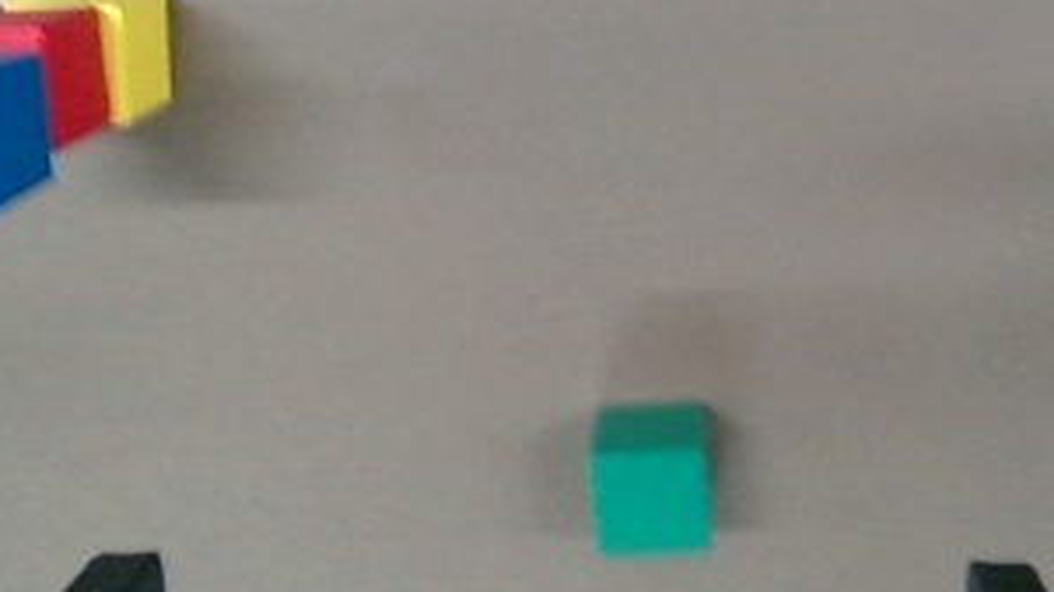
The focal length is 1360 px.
1. Hey, how wide's the green cube near 649,450? Round it.
~5 cm.
